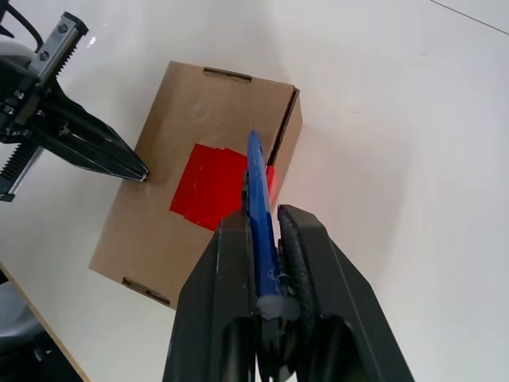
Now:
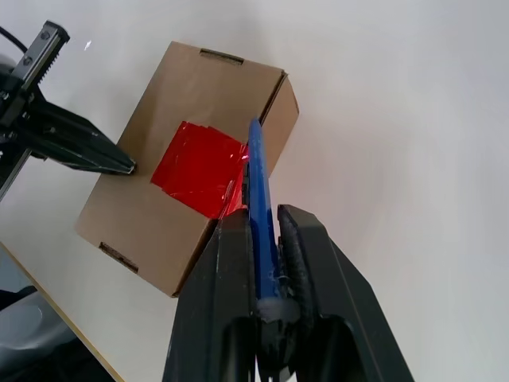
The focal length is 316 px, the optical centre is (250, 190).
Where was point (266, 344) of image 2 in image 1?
on the gripper
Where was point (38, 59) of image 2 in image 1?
[55, 53]
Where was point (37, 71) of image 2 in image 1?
[55, 64]
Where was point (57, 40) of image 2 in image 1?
[75, 34]
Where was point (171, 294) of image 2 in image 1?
hidden
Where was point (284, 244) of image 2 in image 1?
on the gripper
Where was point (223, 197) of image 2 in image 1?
hidden
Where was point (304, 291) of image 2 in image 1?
on the gripper
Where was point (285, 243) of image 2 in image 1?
on the gripper
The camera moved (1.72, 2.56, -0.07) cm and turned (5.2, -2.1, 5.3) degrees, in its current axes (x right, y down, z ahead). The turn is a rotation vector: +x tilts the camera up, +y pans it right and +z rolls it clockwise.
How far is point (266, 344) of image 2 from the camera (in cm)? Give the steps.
Match in image 1: it moves with the camera, so can't triangulate
Estimated depth ≈ 6.2 cm
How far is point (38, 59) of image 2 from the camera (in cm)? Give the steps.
Match in image 1: (55, 53)
Lens distortion: small
Without the rotation = (55, 53) rotated by (-5.2, 2.1, -5.3) degrees = (67, 105)
Parallax in y = 105 - 59 = 46 px
Pixels from centre = 105 - 190 = -85 px
Depth = (focal length * move down - pixels from centre * move ahead) / parallax = (316 * 2.56 - (-85) * (-0.07)) / 46 = (808.96 - 5.95) / 46 = 803.01 / 46 = 17.5 cm
